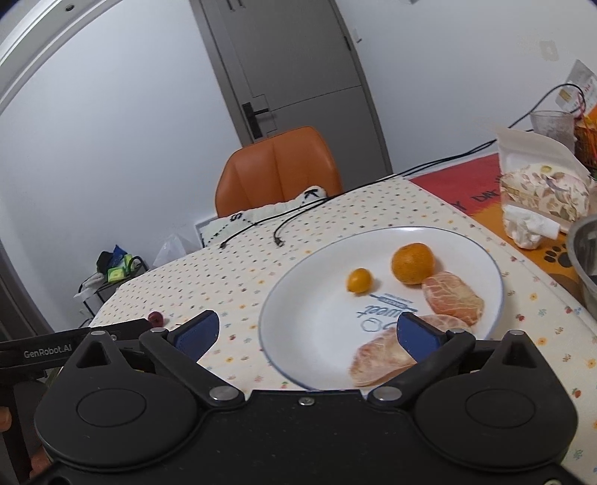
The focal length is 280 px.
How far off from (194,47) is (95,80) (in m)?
0.785

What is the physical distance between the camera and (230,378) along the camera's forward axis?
233mm

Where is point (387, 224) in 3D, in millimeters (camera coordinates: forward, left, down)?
(401, -118, -34)

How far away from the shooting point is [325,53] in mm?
1451

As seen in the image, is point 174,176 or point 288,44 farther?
point 174,176

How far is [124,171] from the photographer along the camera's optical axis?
1568 mm

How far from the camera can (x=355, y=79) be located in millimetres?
1541

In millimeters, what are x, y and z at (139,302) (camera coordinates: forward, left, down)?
(455, 319, 106)

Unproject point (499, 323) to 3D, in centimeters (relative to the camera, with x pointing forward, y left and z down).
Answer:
(18.2, -15.7, 6.2)

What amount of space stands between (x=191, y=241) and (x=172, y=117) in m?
0.838

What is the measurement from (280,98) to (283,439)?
5.836 feet

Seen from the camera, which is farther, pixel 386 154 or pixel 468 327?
pixel 386 154

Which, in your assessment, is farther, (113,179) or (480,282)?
(113,179)

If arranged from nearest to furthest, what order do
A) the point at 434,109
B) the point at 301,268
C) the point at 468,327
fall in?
the point at 468,327 < the point at 301,268 < the point at 434,109

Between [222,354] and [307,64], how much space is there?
1.735 metres

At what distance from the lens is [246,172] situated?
98.4cm

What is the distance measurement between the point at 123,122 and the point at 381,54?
5.448ft

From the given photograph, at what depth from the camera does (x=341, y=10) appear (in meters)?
1.297

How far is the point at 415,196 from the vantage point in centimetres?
45.5

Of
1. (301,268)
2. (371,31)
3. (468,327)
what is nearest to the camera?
(468,327)

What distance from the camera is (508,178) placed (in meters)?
0.289

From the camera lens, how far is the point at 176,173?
1642 millimetres

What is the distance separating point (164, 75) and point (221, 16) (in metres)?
0.525
